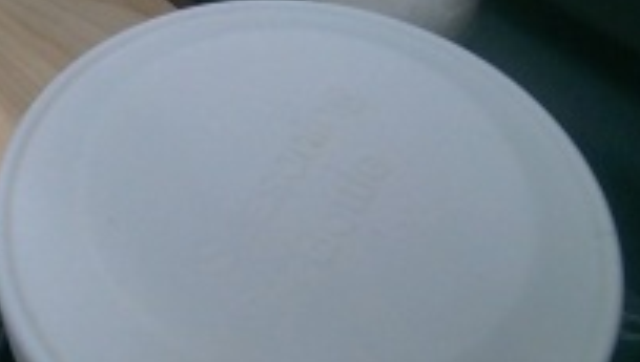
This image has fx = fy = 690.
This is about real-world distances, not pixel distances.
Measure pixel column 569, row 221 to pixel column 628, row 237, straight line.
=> about 16.3 cm
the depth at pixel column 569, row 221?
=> about 7.9 cm
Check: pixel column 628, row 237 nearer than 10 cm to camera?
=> no
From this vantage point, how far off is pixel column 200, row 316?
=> about 6.4 cm
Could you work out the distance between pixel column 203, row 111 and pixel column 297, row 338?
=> about 3.0 cm
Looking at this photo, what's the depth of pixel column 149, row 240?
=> about 6.8 cm
